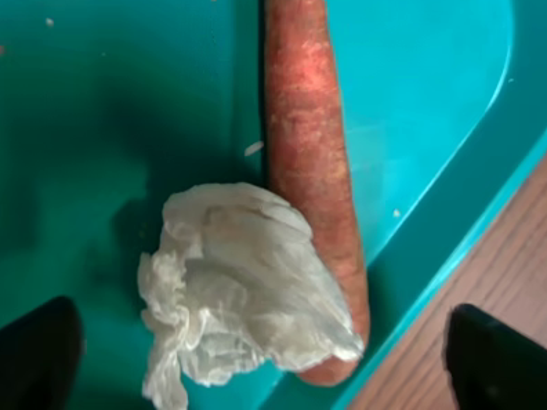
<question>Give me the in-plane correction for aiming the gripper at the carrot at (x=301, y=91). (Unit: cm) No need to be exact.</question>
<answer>Right by 1 cm / up by 4 cm</answer>
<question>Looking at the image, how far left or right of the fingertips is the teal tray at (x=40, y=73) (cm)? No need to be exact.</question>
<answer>Left by 5 cm</answer>
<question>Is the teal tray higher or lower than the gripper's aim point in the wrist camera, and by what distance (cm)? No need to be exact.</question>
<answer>Up by 5 cm</answer>
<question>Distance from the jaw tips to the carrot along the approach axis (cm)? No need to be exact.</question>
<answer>3 cm</answer>
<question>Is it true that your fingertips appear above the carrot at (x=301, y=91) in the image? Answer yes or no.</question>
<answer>No</answer>
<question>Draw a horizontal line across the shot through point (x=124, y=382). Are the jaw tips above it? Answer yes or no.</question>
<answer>Yes</answer>
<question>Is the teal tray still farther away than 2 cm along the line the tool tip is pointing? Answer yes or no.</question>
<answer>Yes</answer>
